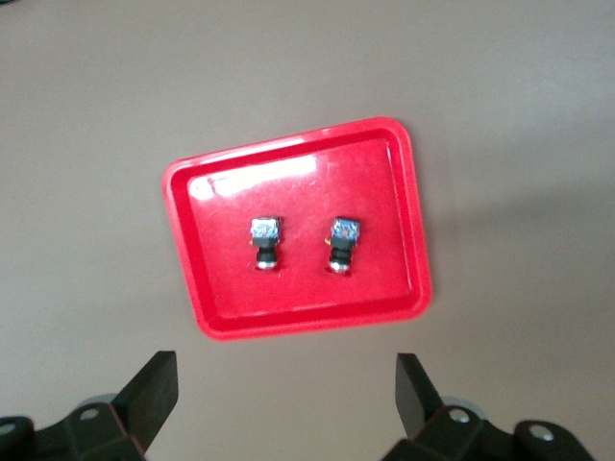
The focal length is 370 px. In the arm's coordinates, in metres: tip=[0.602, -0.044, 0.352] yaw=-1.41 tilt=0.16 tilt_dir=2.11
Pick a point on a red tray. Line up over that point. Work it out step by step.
Red tray: at (308, 178)
Where the gripper would land: (339, 245)
Error right in the image ~ -0.043 m
Error up in the image ~ 0.088 m
Image right, in the arm's axes = (cos(yaw), sin(yaw)) = (cos(-1.41), sin(-1.41)) = (0.160, -0.987)
Image up, in the arm's axes = (-sin(yaw), cos(yaw)) = (0.987, 0.160)
Move = error right * image right + error up * image up = -0.043 * (0.160, -0.987) + 0.088 * (0.987, 0.160) = (0.080, 0.057) m
Goal = tip + move = (0.602, -0.044) + (0.080, 0.057) = (0.682, 0.013) m
Distance to move = sqrt(0.080**2 + 0.057**2) = 0.098 m
Lined up before the move (within 0.02 m)? 0.098 >= 0.02, so no
